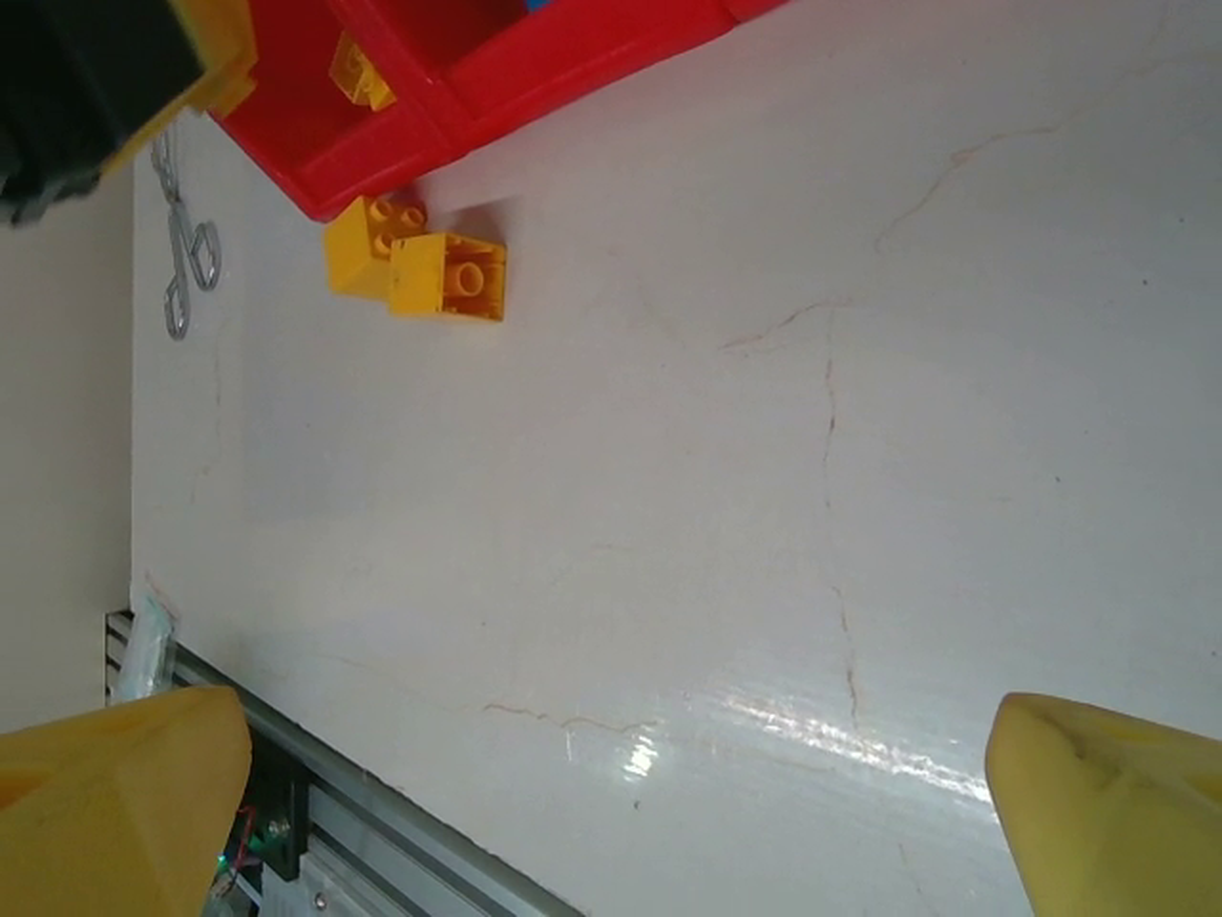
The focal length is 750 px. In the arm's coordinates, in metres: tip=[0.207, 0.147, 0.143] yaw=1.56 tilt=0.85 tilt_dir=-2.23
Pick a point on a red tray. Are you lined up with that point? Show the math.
Red tray: at (478, 67)
Going straight down, the gripper lands at: (960, 592)
Error right in the image ≈ -0.141 m
Error up in the image ≈ 0.165 m
Image right, in the arm's axes = (cos(yaw), sin(yaw)) = (cos(1.56), sin(1.56)) = (0.011, 1.000)
Image up, in the arm's axes = (-sin(yaw), cos(yaw)) = (-1.000, 0.011)
Move = error right × image right + error up × image up = -0.141 × (0.011, 1.000) + 0.165 × (-1.000, 0.011) = (-0.167, -0.139) m
New position = tip + move = (0.207, 0.147) + (-0.167, -0.139) = (0.040, 0.008) m
Length of the move = √((-0.167)² + (-0.139)²) = 0.217 m
Lined up (within 0.02 m)? 0.217 ≥ 0.02, so no
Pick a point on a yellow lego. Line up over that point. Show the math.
Yellow lego: at (447, 276)
Going straight down, the gripper lands at: (960, 592)
Error right in the image ≈ -0.188 m
Error up in the image ≈ 0.107 m
Image right, in the arm's axes = (cos(yaw), sin(yaw)) = (cos(1.56), sin(1.56)) = (0.011, 1.000)
Image up, in the arm's axes = (-sin(yaw), cos(yaw)) = (-1.000, 0.011)
Move = error right × image right + error up × image up = -0.188 × (0.011, 1.000) + 0.107 × (-1.000, 0.011) = (-0.109, -0.187) m
New position = tip + move = (0.207, 0.147) + (-0.109, -0.187) = (0.098, -0.040) m
Length of the move = √((-0.109)² + (-0.187)²) = 0.216 m
Lined up to begin with (within 0.02 m)? 0.216 ≥ 0.02, so no
